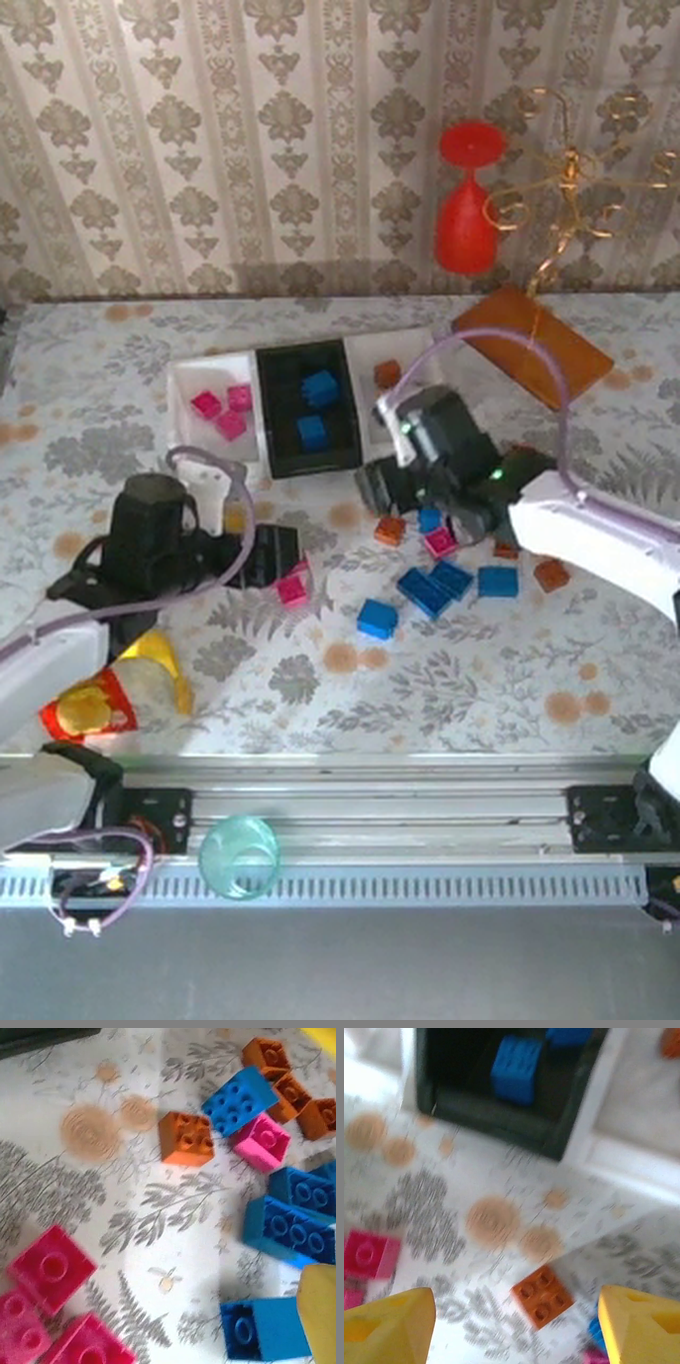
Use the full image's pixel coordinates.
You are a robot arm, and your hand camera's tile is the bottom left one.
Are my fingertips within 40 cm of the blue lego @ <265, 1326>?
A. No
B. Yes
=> B
